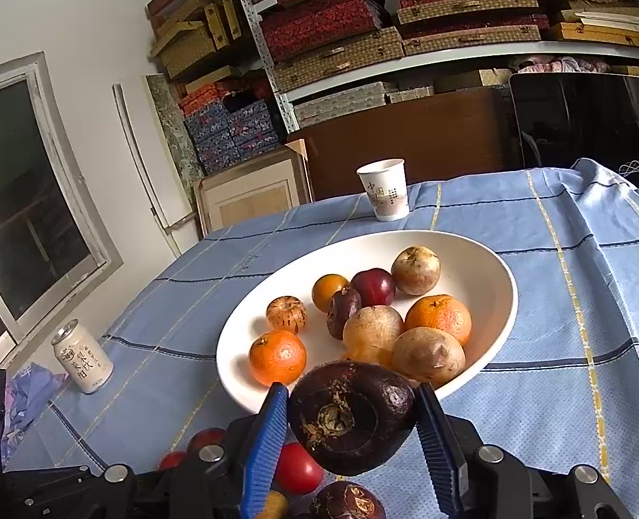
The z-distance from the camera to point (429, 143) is 117 cm.
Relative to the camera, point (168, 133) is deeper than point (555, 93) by 74 cm.
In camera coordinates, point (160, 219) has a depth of 152 cm.
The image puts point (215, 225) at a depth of 163 cm.
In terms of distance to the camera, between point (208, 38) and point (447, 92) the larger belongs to point (208, 38).
